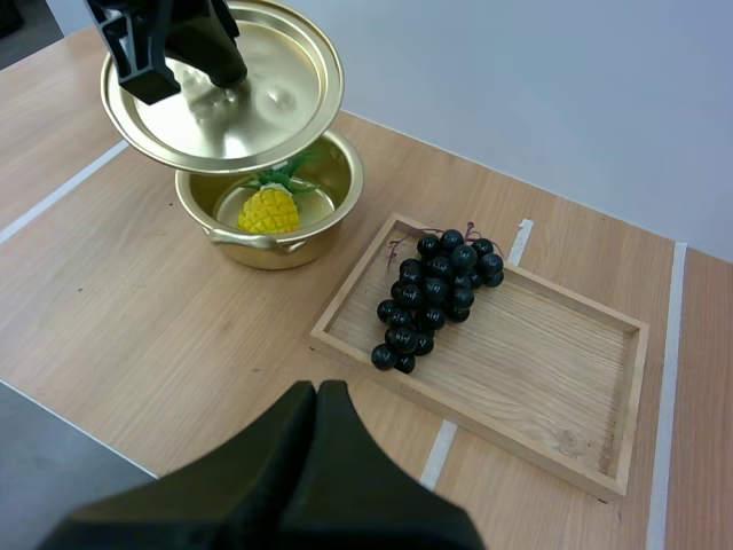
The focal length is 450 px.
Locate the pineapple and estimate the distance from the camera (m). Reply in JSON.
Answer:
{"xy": [266, 209], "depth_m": 0.395}

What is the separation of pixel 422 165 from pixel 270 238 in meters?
0.249

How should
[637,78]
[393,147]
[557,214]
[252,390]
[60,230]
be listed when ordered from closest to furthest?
[252,390], [637,78], [60,230], [557,214], [393,147]

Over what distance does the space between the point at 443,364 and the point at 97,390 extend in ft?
0.916

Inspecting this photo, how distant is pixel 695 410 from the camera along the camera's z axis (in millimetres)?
382

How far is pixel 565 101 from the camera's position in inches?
17.34

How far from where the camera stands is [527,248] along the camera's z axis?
1.546 feet

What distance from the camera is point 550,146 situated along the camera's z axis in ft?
1.585

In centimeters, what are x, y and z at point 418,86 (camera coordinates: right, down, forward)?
(5.3, -21.8, 50.1)

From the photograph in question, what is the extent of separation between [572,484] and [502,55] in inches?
15.40

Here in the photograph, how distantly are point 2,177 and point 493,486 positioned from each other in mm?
560

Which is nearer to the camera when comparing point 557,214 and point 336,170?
point 336,170

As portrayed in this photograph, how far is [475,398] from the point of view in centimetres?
36.3

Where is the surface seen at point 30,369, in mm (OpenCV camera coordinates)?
(-273, 72, 351)

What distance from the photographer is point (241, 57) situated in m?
0.307

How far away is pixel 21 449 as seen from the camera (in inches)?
39.33

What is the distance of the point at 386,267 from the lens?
16.87 inches

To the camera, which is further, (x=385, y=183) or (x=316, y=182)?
(x=385, y=183)
